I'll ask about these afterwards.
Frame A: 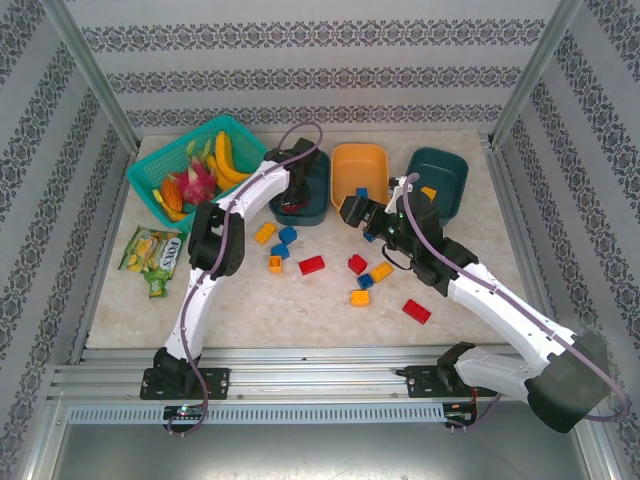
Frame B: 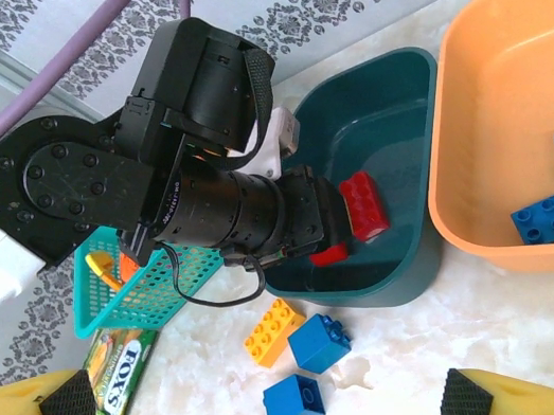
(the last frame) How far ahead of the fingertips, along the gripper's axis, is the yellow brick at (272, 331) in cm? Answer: The yellow brick at (272, 331) is 25.6 cm ahead.
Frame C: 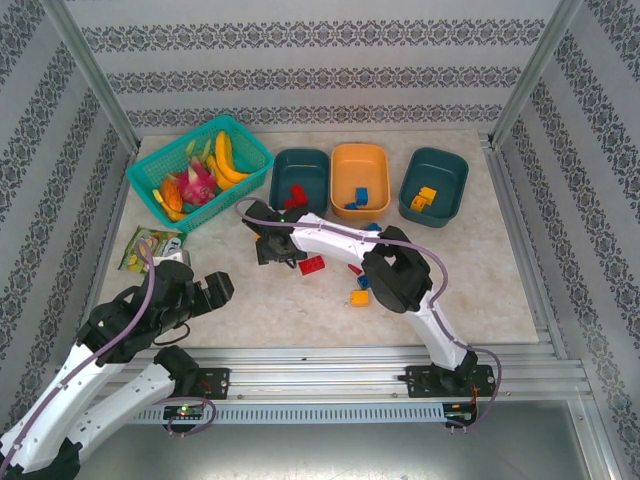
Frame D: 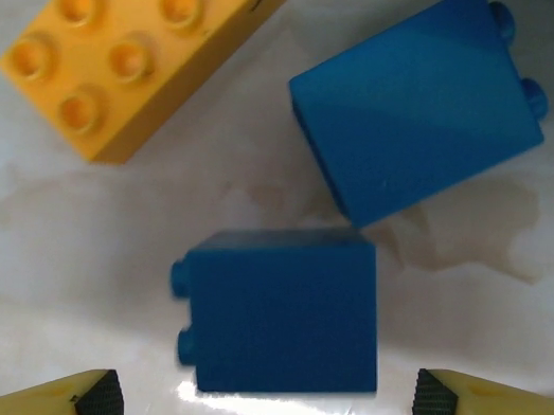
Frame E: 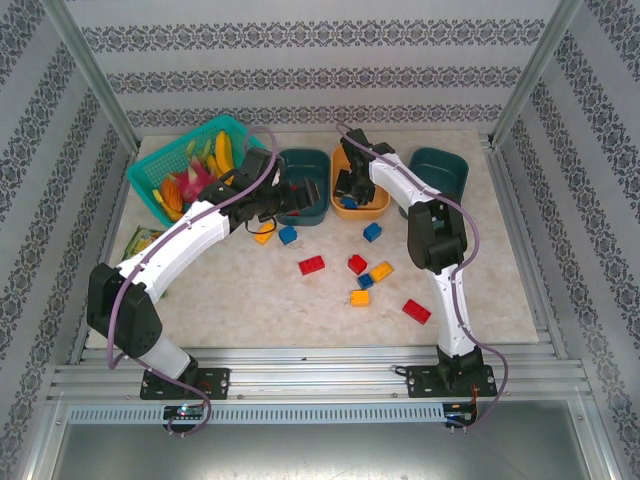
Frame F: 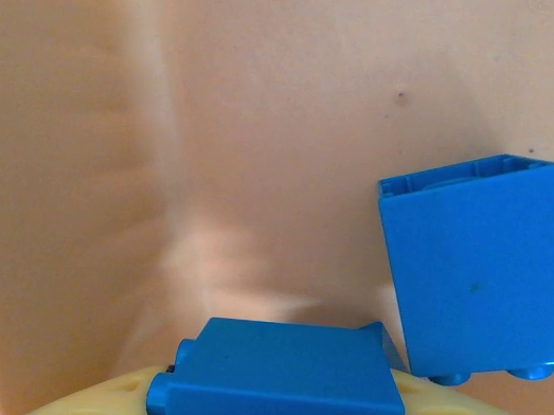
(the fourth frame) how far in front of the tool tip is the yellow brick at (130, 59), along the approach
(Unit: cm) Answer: Close to 3.2 cm.
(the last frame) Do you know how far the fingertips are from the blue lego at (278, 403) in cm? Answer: The blue lego at (278, 403) is 3.1 cm away.
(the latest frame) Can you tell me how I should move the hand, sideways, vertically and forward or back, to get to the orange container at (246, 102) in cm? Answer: 0.6 cm to the left, 5.5 cm up and 4.9 cm forward from the fingertips.
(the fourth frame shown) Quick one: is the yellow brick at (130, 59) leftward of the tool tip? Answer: Yes.
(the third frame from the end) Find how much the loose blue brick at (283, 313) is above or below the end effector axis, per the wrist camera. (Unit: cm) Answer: Just 2.1 cm up.
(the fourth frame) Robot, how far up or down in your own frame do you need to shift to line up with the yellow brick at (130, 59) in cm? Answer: Offset is 6.7 cm up.
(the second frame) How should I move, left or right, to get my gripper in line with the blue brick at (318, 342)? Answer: The answer is right.
